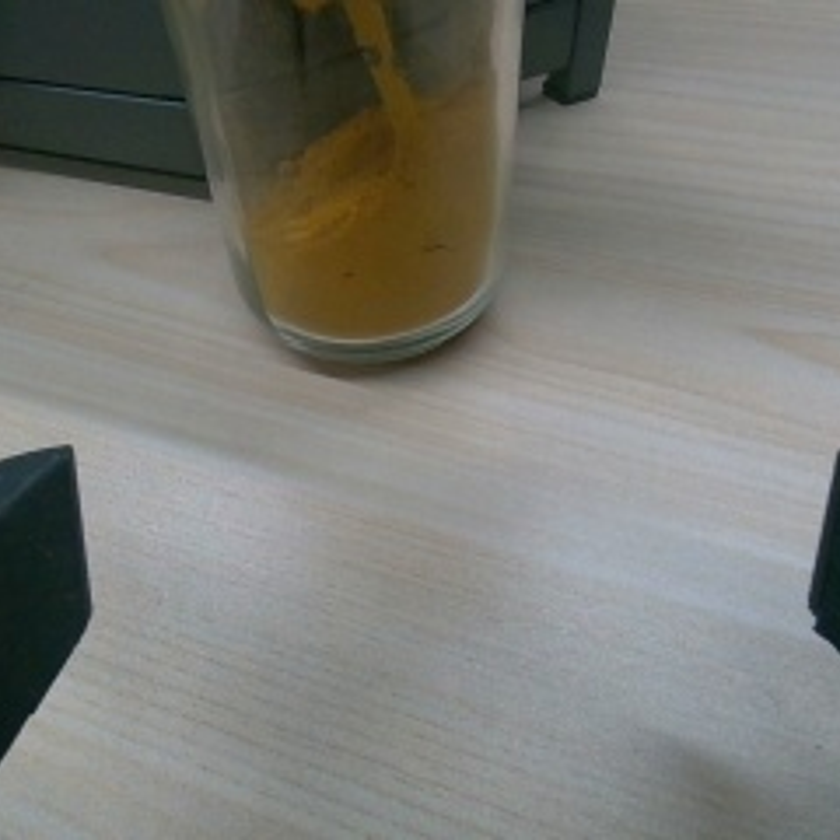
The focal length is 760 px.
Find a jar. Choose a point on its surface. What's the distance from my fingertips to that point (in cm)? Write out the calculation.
Where the fingertips would meet: at (436, 478), depth ≈ 11.2 cm
Jar: at (348, 92), depth ≈ 11.8 cm
Forward = object depth - fingertip depth = 11.8 - 11.2 = 0.6 cm
Right of the fingertips ≈ -1.3 cm
Down from the fingertips ≈ -5.9 cm
Total distance = √(forward² + right² + down²) = √(0.6² + (-1.3)² + (-5.9)²) = 6.1 cm
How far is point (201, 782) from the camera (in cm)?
10.9
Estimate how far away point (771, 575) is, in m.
0.125
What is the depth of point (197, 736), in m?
0.113
